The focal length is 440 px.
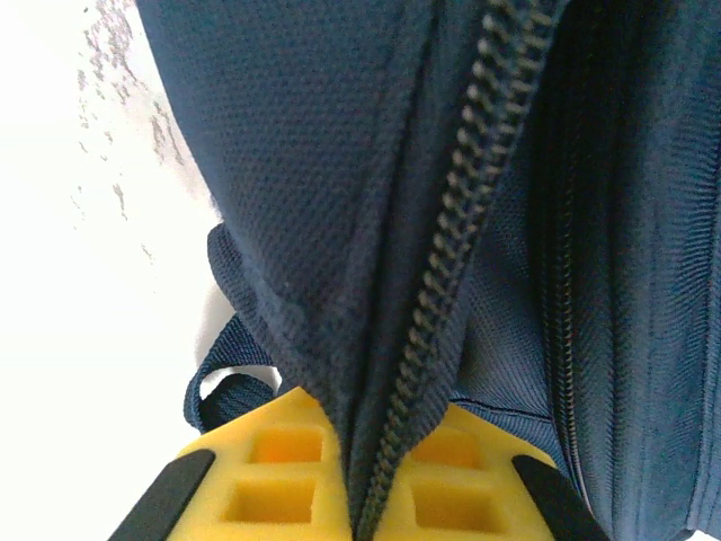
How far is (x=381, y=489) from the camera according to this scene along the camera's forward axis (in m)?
0.055

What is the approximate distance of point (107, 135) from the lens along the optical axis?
0.098 meters

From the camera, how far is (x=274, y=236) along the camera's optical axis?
0.064 meters

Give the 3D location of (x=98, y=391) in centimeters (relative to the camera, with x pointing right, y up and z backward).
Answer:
(-7.1, -3.3, -11.9)

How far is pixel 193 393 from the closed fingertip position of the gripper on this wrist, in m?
0.061

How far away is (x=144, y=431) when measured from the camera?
0.129 meters

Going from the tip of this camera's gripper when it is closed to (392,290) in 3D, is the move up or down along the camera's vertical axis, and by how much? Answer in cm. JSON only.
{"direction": "up", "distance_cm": 2.7}

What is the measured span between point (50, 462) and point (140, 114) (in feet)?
0.322

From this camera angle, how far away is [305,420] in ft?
0.241

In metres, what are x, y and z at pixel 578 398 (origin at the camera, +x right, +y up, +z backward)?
(0.062, -0.036, -0.122)

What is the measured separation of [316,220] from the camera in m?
0.060

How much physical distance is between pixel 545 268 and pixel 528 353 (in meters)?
0.023

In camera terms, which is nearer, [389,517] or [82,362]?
[389,517]

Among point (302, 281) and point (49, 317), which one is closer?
point (302, 281)

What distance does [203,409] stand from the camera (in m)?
0.134

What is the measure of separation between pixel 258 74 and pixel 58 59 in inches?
2.34

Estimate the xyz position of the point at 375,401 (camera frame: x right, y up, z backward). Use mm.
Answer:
(2, -17, -57)

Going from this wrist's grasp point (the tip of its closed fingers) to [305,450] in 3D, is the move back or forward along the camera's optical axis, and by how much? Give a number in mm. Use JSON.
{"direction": "back", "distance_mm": 23}

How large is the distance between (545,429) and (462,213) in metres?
0.105

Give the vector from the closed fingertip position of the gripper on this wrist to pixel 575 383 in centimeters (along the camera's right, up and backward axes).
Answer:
(5.9, -0.2, -2.5)

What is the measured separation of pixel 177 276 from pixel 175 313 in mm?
11

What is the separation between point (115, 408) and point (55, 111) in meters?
0.079

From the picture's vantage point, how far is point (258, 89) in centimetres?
6.0

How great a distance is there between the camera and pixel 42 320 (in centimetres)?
10.6
